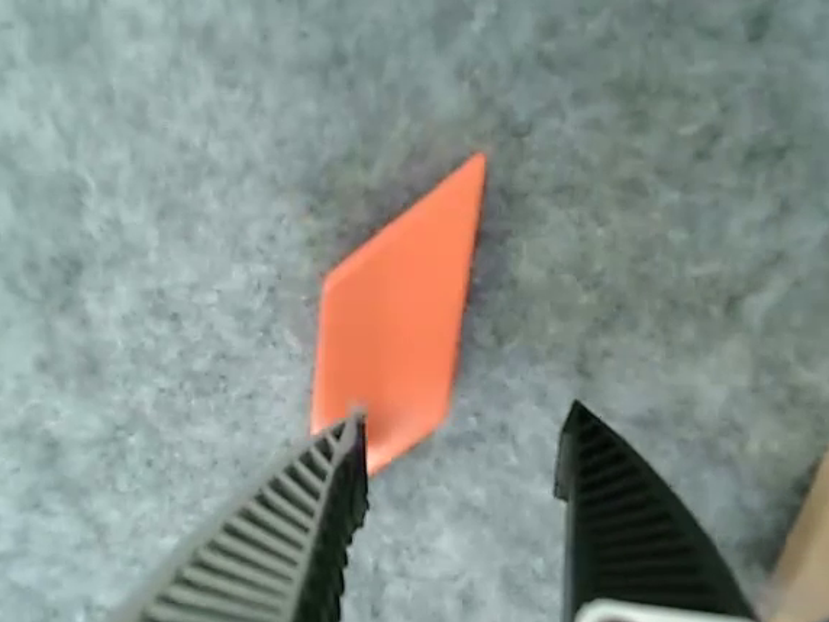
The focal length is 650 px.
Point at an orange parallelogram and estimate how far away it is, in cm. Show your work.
Position in the image: (393, 312)
Edges: (321, 297), (461, 318)
Apparent size = sqrt((461 - 321)**2 + (318 - 297)**2) = 142 px
True size ~ 2.5 cm
Depth = focal length * true size / apparent size = 650 * 2.5 / 142 = 11.4 cm
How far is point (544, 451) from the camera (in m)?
0.13
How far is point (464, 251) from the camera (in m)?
0.11
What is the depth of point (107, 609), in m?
0.15
